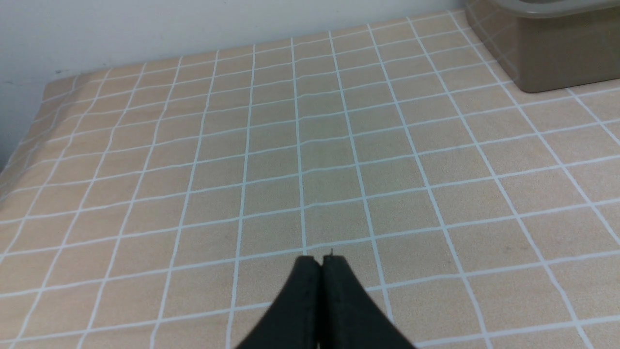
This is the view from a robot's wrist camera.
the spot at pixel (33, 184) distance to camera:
0.37 m.
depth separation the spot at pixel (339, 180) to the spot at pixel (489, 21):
0.06 m.
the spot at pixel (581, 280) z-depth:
0.24 m.
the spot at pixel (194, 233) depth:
0.31 m.
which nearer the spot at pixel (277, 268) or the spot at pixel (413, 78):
The spot at pixel (277, 268).
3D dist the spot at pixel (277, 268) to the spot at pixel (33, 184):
0.24 m.
